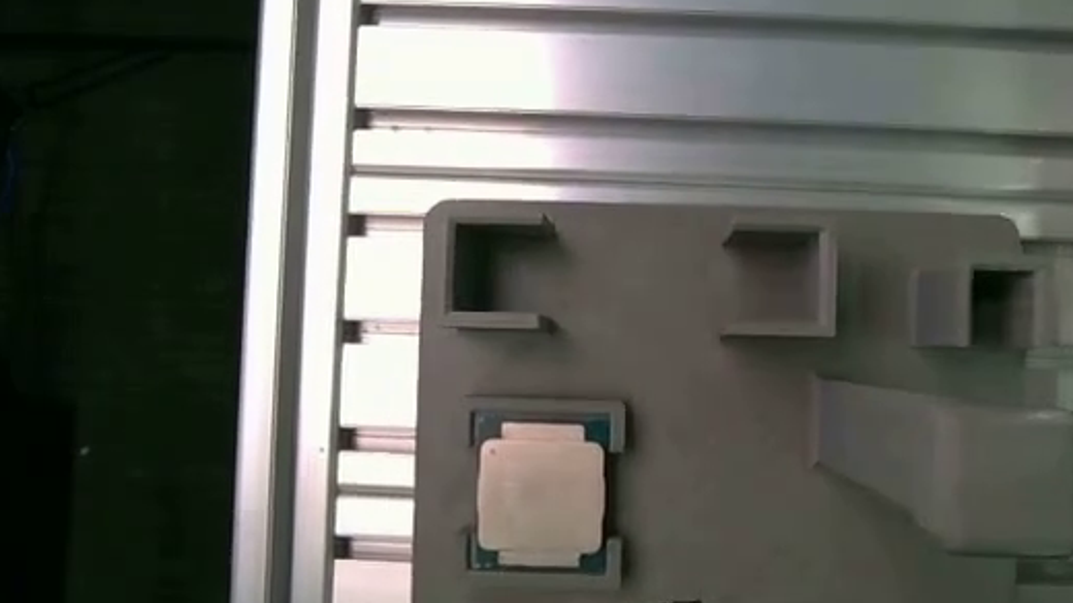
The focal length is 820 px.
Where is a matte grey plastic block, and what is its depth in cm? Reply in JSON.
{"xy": [985, 478], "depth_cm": 15.7}
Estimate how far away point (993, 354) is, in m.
0.298
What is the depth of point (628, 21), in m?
0.309
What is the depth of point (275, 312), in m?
0.304
